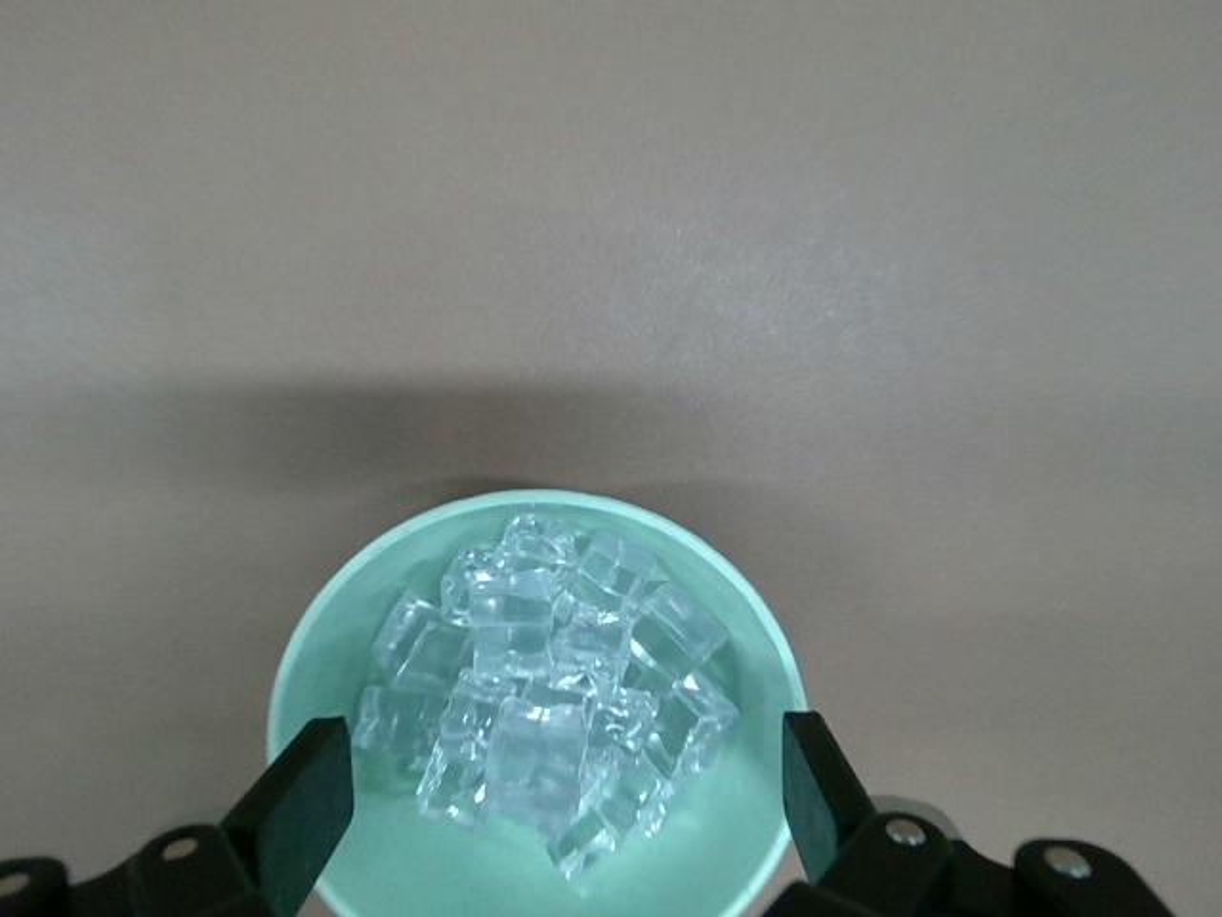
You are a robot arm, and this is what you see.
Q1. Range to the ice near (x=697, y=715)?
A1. 203 millimeters.

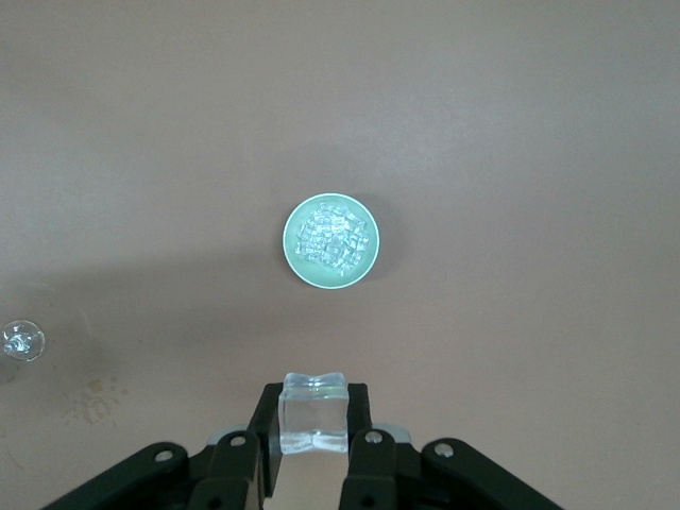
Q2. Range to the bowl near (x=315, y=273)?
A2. 599 millimeters.

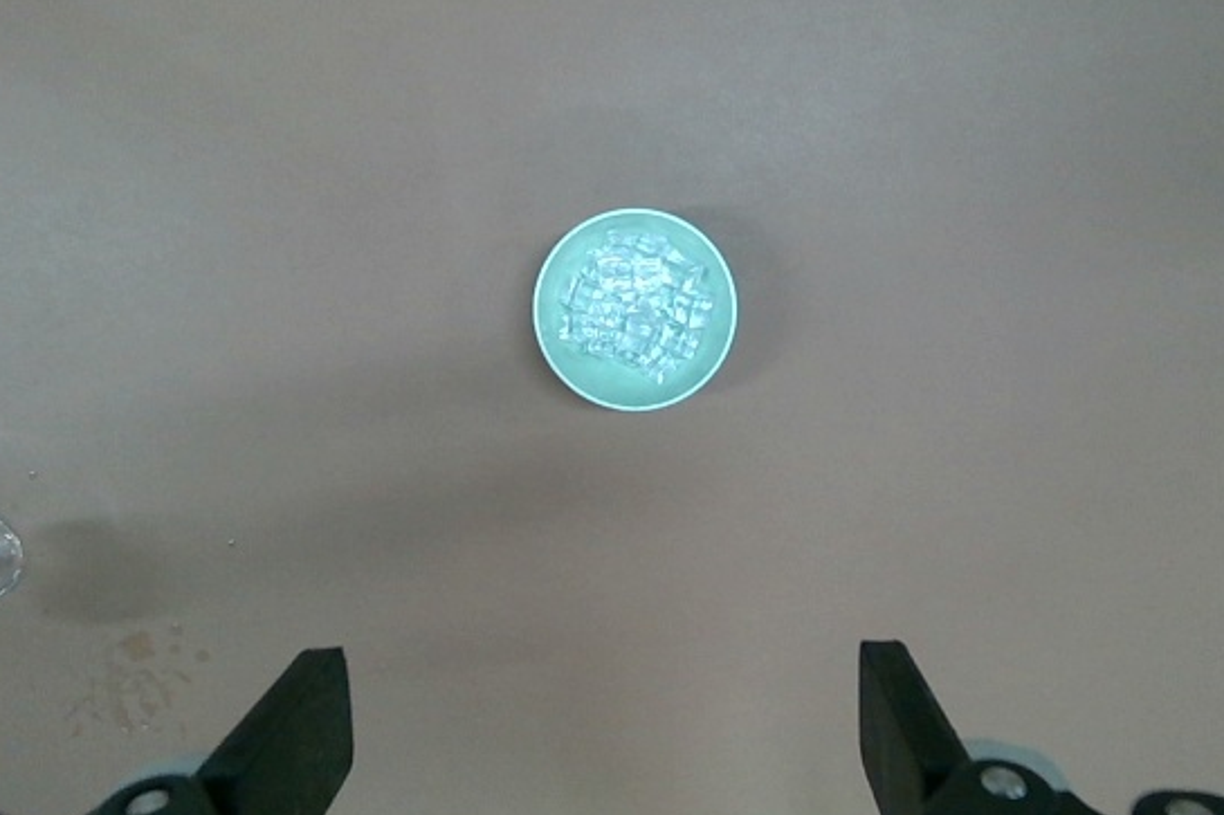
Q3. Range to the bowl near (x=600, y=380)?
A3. 598 millimeters.

